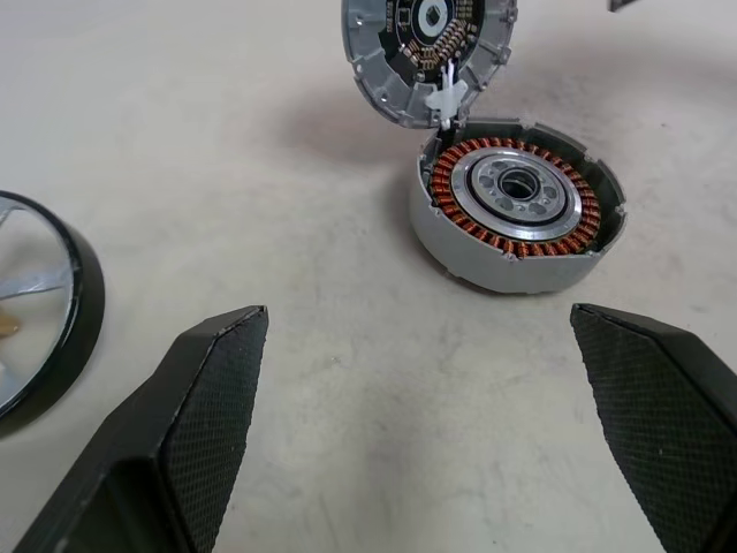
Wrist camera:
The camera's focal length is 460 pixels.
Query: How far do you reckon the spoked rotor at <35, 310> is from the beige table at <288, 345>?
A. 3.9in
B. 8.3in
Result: A
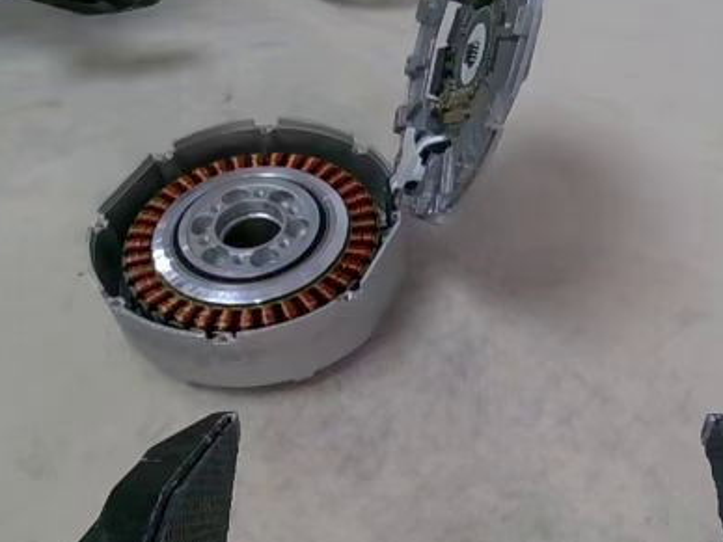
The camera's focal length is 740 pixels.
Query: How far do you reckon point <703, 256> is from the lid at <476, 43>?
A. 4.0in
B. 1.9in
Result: A
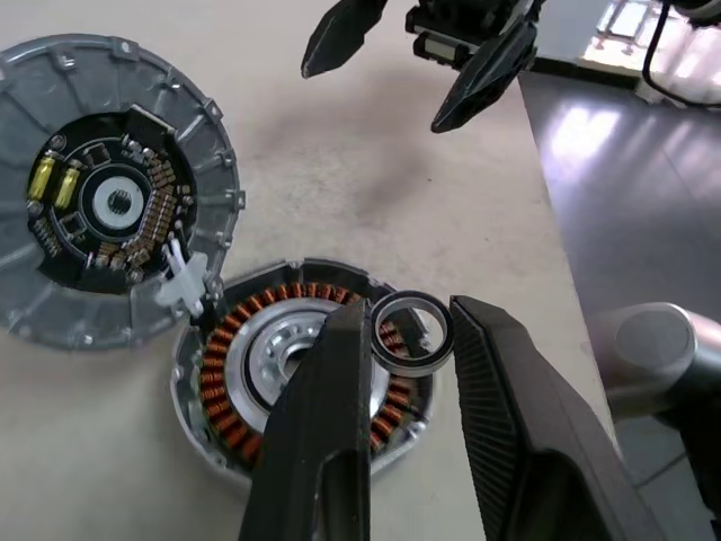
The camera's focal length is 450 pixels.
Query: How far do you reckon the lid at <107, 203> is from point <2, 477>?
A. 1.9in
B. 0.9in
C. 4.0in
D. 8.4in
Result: C
